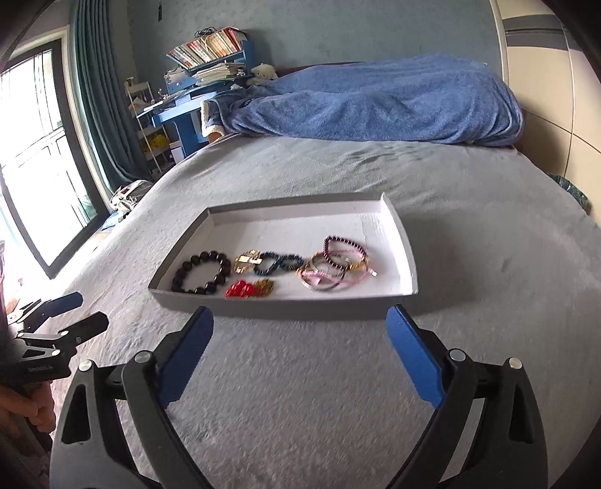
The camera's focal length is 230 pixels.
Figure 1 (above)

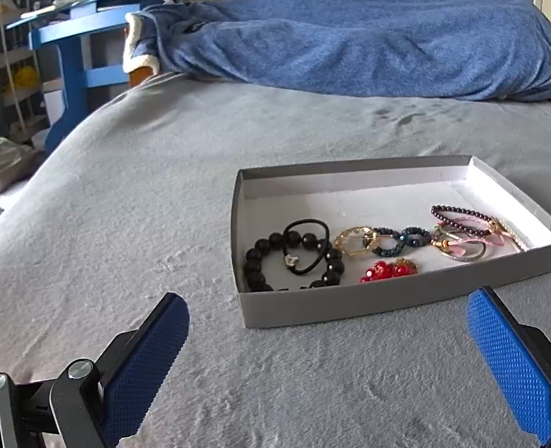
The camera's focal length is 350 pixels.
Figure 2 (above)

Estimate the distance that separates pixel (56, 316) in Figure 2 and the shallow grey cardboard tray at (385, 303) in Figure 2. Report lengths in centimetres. Measured in 3D, the distance from pixel (56, 316) in Figure 2 to the shallow grey cardboard tray at (385, 303) in Figure 2 is 26.1 centimeters.
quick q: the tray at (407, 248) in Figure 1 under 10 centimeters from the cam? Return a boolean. false
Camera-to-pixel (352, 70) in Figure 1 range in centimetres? The depth of pixel (352, 70) in Figure 1 is 82.5 centimeters.
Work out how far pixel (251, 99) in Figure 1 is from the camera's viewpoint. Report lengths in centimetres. The camera depth at pixel (251, 99) in Figure 1 is 92.4 centimeters.
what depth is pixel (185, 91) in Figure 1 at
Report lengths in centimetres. Relative to the camera, pixel (185, 91) in Figure 1 sits at a depth of 114.6 centimeters.
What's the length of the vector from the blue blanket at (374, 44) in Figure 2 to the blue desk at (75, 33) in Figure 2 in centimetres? A string stretched from the blue blanket at (374, 44) in Figure 2 to the blue desk at (75, 33) in Figure 2 would measure 125.5 centimeters.
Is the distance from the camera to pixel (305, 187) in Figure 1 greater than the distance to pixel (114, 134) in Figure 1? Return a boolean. false
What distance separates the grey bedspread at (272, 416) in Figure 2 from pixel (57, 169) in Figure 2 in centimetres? In the real scene, the grey bedspread at (272, 416) in Figure 2 and pixel (57, 169) in Figure 2 are separated by 47.9 centimeters, point to point.
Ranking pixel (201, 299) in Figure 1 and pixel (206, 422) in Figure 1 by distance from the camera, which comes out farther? Comparing pixel (201, 299) in Figure 1 with pixel (206, 422) in Figure 1, the object at greater depth is pixel (201, 299) in Figure 1.
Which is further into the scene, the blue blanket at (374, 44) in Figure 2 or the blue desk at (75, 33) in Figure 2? In terms of distance to the camera, between the blue blanket at (374, 44) in Figure 2 and the blue desk at (75, 33) in Figure 2 the larger belongs to the blue desk.
